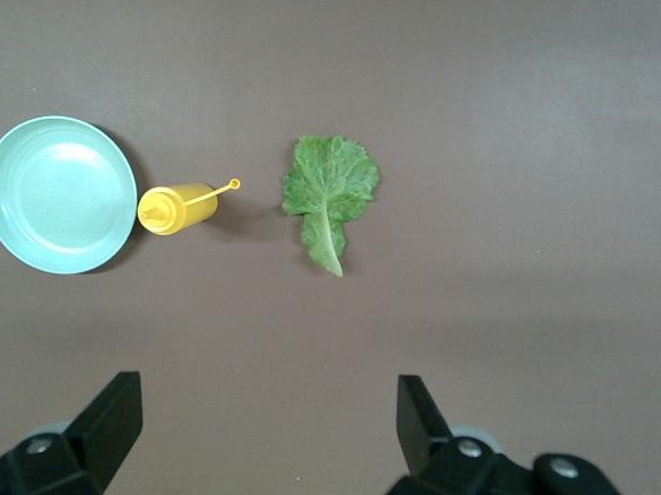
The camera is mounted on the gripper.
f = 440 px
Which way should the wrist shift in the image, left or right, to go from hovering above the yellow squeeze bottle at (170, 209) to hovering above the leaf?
right
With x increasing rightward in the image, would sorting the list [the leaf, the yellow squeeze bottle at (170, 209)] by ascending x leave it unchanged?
no
